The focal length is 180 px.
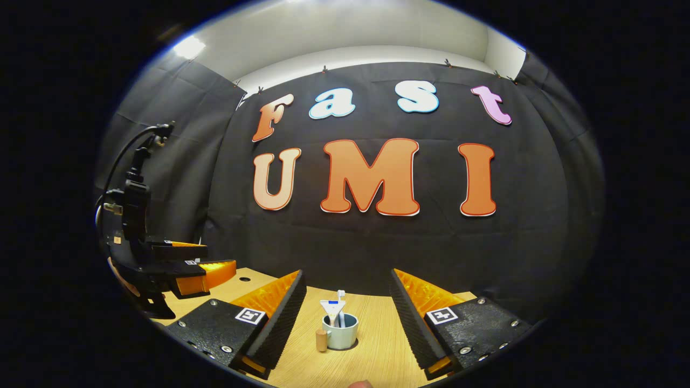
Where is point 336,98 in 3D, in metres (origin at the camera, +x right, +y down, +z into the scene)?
(-0.055, -0.545, 0.688)

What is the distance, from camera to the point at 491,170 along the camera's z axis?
1.456ft

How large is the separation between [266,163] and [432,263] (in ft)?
2.874

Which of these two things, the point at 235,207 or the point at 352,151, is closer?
the point at 352,151

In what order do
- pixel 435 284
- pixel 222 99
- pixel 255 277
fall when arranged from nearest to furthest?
1. pixel 435 284
2. pixel 255 277
3. pixel 222 99

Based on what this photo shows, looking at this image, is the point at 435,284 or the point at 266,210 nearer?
the point at 435,284

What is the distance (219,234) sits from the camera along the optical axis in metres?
0.732

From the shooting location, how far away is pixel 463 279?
0.465 metres

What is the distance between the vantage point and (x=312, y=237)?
65.4cm

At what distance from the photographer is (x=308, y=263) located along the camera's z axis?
2.145 feet

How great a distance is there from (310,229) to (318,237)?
0.051 meters

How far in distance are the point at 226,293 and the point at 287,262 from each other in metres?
0.330

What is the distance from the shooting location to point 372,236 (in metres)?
0.584

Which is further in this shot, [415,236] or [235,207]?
[235,207]

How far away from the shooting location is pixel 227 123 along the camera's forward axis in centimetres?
85.2

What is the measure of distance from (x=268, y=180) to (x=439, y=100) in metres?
0.872

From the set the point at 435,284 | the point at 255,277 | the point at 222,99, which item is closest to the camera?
the point at 435,284

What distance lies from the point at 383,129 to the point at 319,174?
12.55 inches

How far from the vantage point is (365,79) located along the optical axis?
2.143 ft

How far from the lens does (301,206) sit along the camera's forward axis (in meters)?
0.677

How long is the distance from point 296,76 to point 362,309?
1484 mm

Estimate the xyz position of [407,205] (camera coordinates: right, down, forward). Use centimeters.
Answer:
(19.8, 2.6, 54.4)

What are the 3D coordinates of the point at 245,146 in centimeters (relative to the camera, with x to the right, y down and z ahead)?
(-59.6, -34.8, 83.0)
